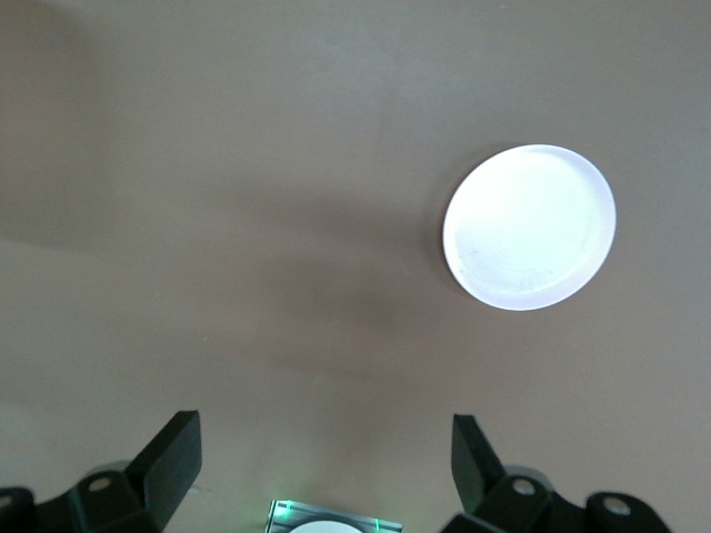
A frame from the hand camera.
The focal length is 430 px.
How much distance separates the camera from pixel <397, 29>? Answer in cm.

42.7cm

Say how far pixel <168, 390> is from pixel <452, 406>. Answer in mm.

378mm

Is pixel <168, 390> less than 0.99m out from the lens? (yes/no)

Yes

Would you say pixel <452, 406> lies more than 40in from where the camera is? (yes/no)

No

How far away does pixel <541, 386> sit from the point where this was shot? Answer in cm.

55.3cm

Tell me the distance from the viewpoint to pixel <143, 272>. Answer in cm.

51.5cm

